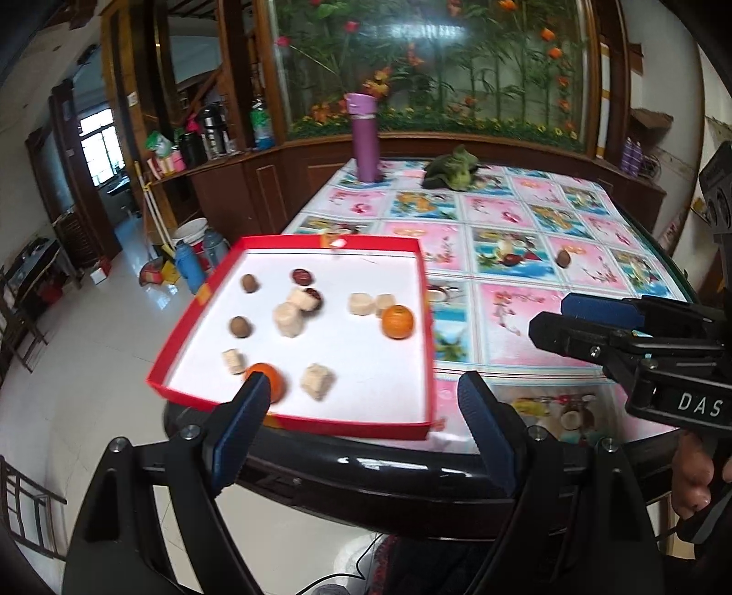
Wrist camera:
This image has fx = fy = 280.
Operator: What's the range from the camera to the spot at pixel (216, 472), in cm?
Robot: 6.1 cm.
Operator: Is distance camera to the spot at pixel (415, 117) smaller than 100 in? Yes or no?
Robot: Yes.
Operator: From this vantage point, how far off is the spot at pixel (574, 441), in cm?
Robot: 16.1 cm.
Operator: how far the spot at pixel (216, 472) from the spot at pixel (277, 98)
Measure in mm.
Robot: 1611 mm.
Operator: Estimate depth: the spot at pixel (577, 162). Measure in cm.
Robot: 102.0 cm.
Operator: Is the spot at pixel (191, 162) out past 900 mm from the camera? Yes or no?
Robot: Yes.
